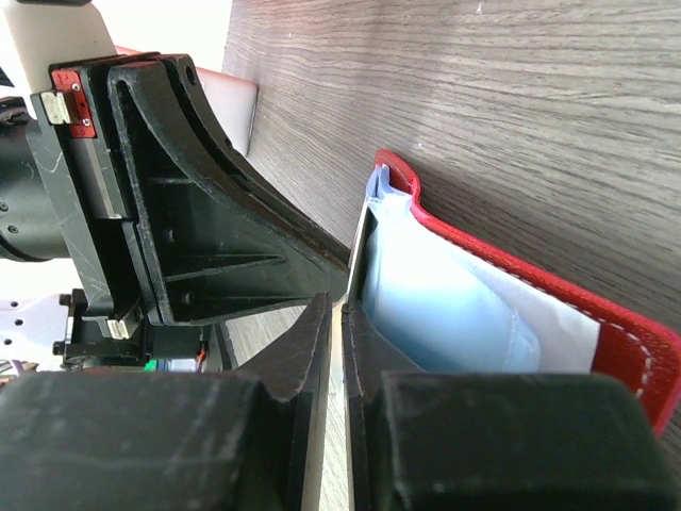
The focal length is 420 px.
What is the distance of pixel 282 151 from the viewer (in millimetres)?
323

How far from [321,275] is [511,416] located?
14.9cm

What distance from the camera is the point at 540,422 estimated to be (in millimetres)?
32

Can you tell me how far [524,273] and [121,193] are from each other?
0.419ft

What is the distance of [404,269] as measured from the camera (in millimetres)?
135

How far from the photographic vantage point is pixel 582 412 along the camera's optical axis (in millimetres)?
33

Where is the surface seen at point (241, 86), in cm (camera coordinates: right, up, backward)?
(-9.5, 15.7, -38.8)

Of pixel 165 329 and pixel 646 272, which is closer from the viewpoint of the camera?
pixel 646 272

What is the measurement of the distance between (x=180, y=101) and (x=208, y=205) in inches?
1.64

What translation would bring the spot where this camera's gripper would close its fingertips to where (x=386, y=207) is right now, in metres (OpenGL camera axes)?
(0.018, 0.034, 0.009)

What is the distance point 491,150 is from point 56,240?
0.160 m

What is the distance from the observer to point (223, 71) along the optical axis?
562 mm

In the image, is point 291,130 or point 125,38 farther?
point 125,38

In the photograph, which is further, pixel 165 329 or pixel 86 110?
pixel 165 329

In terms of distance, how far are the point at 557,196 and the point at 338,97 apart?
0.160 m

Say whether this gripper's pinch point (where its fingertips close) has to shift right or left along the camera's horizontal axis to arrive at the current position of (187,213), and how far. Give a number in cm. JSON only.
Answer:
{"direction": "left", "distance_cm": 5.7}

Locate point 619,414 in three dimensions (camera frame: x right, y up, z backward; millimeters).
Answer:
(22, -13, -32)

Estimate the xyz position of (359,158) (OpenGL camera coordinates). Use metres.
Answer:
(0.009, 0.050, -0.216)

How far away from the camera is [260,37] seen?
0.406 m

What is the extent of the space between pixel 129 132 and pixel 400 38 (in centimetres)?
12.6

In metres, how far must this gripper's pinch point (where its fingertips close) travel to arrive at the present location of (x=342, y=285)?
0.033

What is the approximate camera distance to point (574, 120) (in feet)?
0.368

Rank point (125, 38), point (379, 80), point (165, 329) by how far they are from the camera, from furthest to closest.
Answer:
point (125, 38) > point (165, 329) > point (379, 80)

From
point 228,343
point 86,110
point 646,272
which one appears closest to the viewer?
point 646,272

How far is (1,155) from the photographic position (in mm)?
145

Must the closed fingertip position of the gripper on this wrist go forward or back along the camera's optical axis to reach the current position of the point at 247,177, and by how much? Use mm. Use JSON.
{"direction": "forward", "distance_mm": 26}

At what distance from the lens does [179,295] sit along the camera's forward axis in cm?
17.1
